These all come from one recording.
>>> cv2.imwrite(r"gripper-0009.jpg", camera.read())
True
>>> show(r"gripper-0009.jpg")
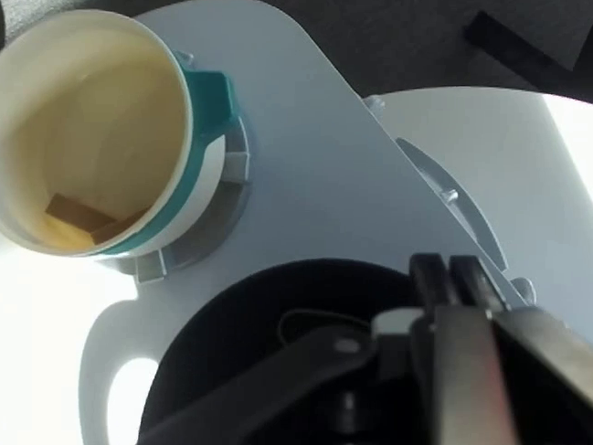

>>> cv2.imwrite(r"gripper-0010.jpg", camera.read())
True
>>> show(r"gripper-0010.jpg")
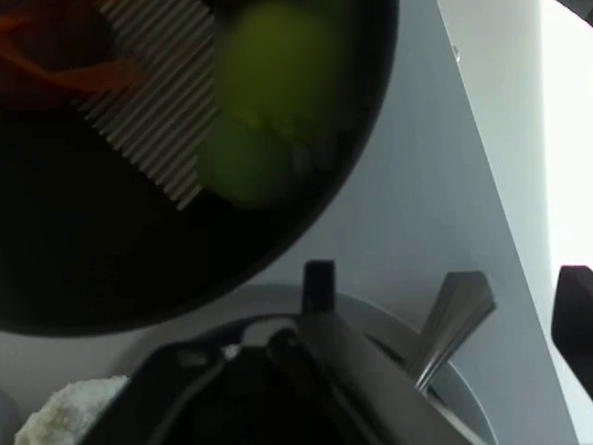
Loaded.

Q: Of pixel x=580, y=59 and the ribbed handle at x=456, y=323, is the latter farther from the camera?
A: No.
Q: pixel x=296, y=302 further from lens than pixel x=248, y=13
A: Yes.
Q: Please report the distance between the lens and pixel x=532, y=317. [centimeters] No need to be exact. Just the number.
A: 25
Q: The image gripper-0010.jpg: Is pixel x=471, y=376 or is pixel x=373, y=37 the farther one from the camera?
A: pixel x=471, y=376
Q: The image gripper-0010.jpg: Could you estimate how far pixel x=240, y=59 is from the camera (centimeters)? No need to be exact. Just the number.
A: 19
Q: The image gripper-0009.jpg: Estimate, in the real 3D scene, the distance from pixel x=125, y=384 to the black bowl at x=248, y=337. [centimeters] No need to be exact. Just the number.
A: 12
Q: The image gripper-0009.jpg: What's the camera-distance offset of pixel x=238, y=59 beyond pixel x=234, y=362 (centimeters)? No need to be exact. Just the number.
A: 9
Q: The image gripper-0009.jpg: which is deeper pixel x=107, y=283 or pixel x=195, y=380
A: pixel x=107, y=283
